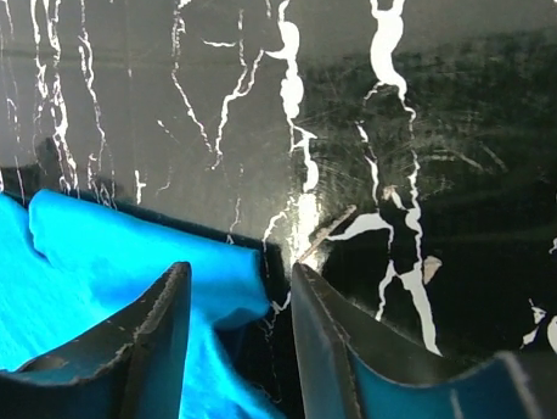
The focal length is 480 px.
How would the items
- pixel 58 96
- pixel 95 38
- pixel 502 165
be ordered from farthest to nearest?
1. pixel 58 96
2. pixel 95 38
3. pixel 502 165

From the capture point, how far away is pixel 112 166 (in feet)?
0.76

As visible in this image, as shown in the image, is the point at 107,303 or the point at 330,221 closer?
the point at 330,221

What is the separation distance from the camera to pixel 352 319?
0.319ft

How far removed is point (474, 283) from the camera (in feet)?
0.40

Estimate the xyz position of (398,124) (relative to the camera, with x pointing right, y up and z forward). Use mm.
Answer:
(31, 22, 128)

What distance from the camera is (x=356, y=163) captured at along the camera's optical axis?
0.14 m

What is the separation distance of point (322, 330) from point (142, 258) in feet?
0.46

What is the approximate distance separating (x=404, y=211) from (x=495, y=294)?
0.099 feet

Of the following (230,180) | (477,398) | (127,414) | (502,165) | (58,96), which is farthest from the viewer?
(58,96)

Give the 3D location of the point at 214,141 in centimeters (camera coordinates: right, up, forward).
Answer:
(-2.4, 2.5, 17.8)

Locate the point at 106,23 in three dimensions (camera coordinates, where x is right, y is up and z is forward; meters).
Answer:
(-0.080, 0.086, 0.214)

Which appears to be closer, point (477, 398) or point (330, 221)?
point (477, 398)

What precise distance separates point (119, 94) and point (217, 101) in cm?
6.8

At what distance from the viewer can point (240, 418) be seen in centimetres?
15.7

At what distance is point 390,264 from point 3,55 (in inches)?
11.87

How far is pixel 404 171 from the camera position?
12.9cm

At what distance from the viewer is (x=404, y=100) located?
0.413 ft

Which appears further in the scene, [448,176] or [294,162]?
[294,162]

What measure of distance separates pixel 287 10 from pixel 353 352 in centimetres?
10.7

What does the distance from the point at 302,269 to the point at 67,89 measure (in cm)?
18.6

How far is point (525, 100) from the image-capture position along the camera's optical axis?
107 millimetres

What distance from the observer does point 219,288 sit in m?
0.18
